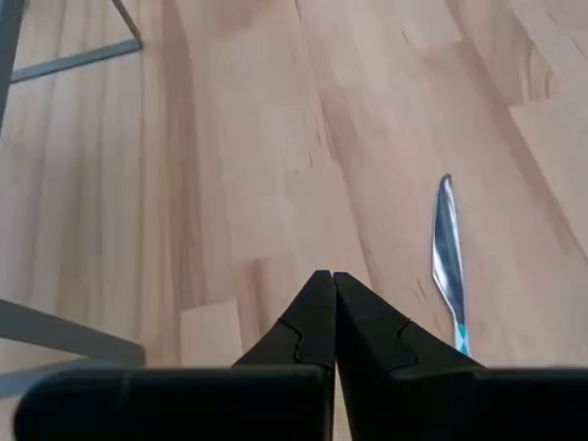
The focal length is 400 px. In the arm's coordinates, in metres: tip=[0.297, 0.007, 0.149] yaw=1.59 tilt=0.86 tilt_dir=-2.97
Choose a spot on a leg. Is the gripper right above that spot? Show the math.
Leg: at (124, 48)
Spot straight below the gripper: (359, 374)
Gap right in the picture: about -0.211 m
Gap up in the picture: about 0.311 m
Picture right, in the arm's axes = (cos(yaw), sin(yaw)) = (cos(1.59), sin(1.59)) = (-0.019, 1.000)
Picture up, in the arm's axes = (-sin(yaw), cos(yaw)) = (-1.000, -0.019)
Move = gap right * picture right + gap up * picture up = -0.211 * (-0.019, 1.000) + 0.311 * (-1.000, -0.019) = (-0.307, -0.217) m
Goal = tip + move = (0.297, 0.007) + (-0.307, -0.217) = (-0.010, -0.210) m
Distance to move = sqrt((-0.307)^2 + (-0.217)^2) = 0.376 m
Lined up (within 0.02 m)? 0.376 >= 0.02, so no
